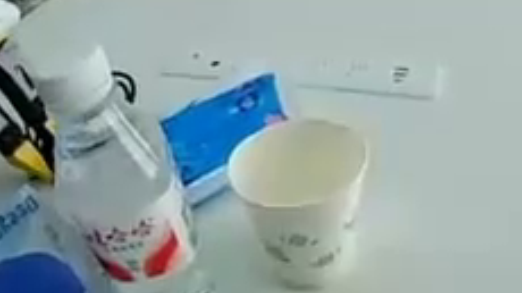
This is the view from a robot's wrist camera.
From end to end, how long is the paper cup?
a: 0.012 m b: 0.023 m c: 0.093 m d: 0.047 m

c: 0.093 m

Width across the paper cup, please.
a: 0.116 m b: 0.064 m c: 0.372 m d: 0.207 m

b: 0.064 m

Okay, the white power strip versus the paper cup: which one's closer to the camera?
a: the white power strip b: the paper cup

b: the paper cup

